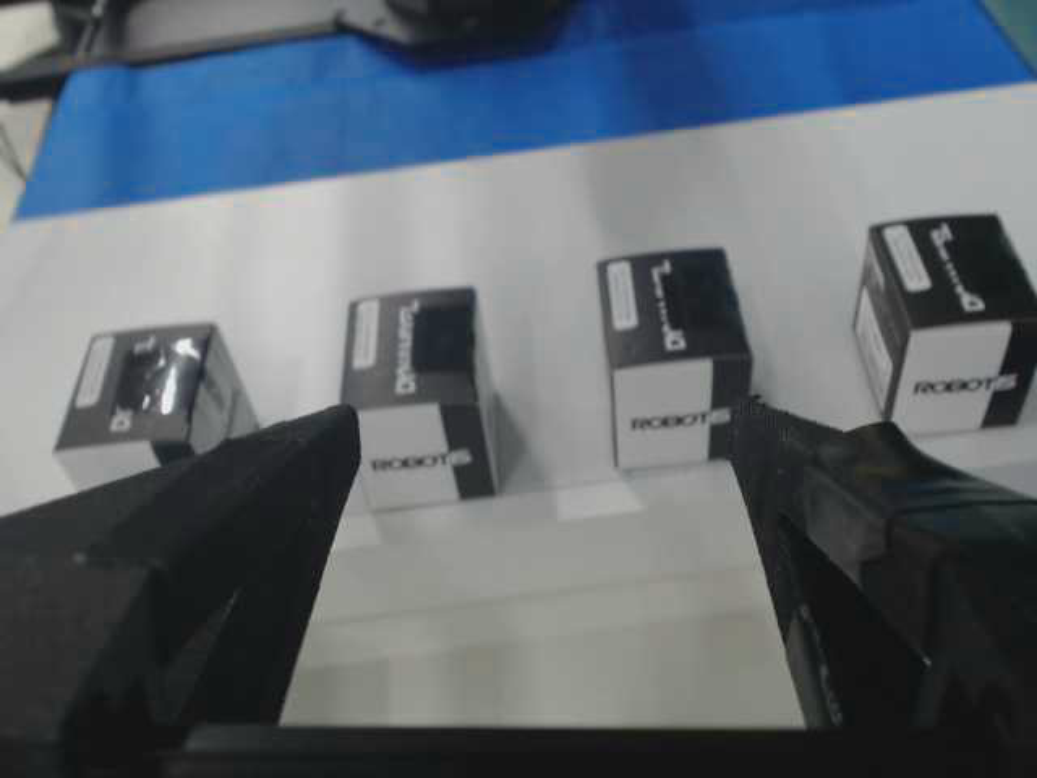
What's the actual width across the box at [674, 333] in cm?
about 4.6 centimetres
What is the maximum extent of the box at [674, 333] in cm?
about 7.6 centimetres
